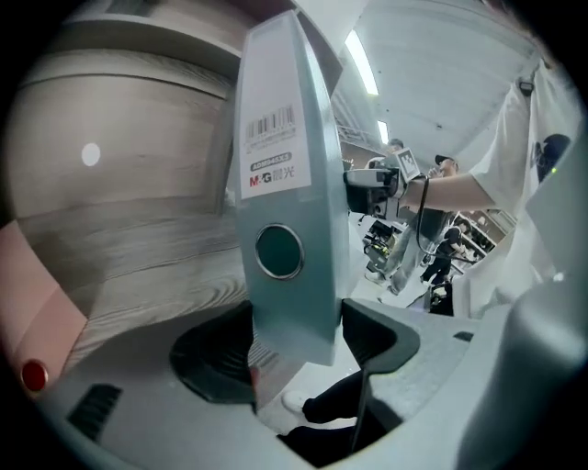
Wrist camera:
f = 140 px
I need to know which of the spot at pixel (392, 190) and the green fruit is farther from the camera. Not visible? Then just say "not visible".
not visible
What is the depth value of the barcode sticker? (in cm) Leave out the unit. Not visible? Then just say "not visible".
6.2
